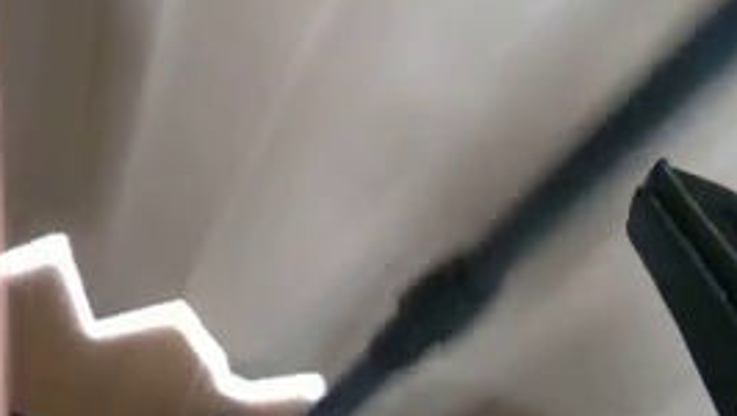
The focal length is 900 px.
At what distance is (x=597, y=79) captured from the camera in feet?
2.061

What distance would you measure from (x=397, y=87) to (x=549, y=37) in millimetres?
123

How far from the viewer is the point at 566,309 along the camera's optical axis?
0.841m

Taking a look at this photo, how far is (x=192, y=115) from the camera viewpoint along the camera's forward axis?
780 millimetres

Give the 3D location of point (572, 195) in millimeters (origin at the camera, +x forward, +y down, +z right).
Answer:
(340, -4, 73)

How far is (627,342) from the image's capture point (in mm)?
859

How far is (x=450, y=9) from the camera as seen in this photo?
2.006 ft

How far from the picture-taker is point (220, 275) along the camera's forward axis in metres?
0.998

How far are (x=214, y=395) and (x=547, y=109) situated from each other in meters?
0.642

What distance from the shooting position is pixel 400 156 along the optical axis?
0.746 m

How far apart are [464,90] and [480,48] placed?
4.4cm

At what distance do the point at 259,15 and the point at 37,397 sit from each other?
0.630 metres

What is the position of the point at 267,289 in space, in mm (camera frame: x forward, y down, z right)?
(995, 93, -115)

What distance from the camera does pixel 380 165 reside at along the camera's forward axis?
763mm

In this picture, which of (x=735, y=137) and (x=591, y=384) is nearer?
(x=735, y=137)

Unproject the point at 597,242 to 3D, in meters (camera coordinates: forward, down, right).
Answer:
(0.737, 0.029, 0.178)

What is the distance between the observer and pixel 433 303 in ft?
1.364

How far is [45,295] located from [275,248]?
14.50 inches

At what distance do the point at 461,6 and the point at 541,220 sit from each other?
0.936 feet

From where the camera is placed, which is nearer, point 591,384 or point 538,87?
point 538,87
